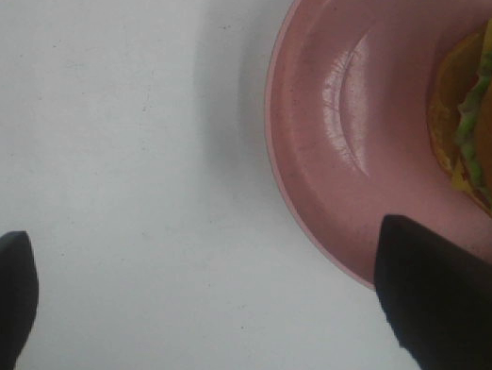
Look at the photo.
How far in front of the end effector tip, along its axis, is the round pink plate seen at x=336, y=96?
Roughly 14 centimetres
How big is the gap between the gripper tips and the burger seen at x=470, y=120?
Roughly 15 centimetres
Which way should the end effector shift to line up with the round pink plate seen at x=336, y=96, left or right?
Right
